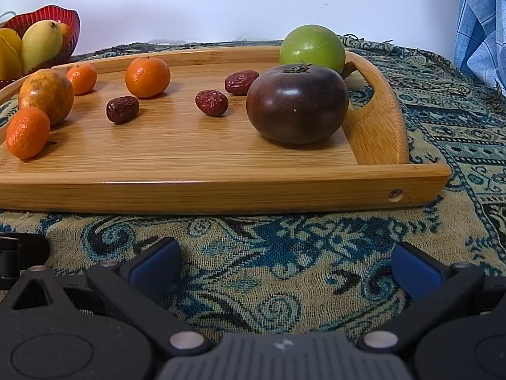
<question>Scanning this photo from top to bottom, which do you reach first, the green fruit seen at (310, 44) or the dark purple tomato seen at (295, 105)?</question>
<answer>the green fruit</answer>
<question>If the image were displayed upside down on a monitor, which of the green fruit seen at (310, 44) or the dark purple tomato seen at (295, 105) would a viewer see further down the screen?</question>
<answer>the green fruit</answer>
